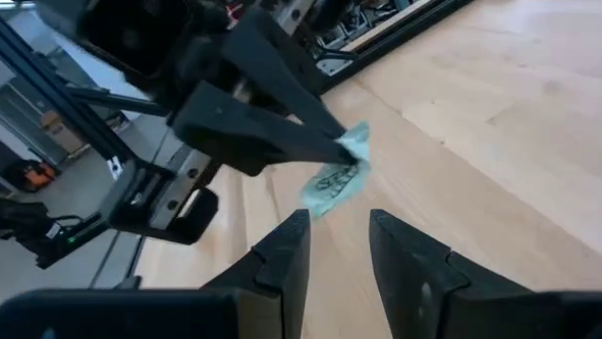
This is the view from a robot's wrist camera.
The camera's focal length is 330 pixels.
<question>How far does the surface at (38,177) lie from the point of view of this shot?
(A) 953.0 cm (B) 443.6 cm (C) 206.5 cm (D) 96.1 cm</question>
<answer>(B)</answer>
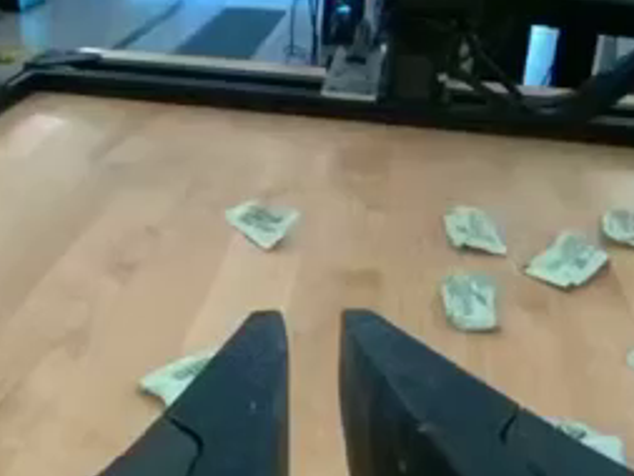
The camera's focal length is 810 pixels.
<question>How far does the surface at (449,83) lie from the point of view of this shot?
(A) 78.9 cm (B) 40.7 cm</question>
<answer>(A)</answer>
